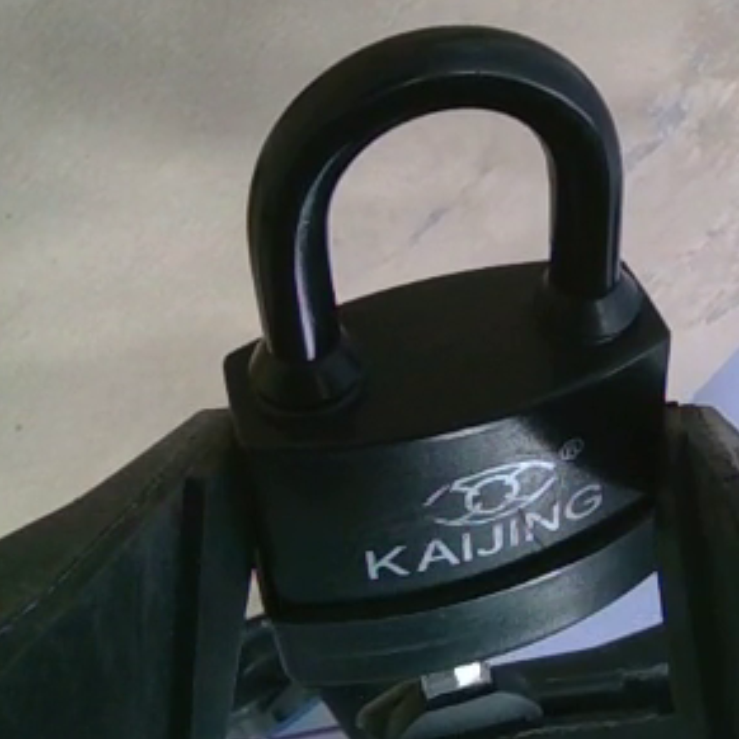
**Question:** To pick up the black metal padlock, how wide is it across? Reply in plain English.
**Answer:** The true width of the black metal padlock is 5.3 centimeters.

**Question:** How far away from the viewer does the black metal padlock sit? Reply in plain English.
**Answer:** Relative to the camera, the black metal padlock sits at a depth of 12.2 centimeters.

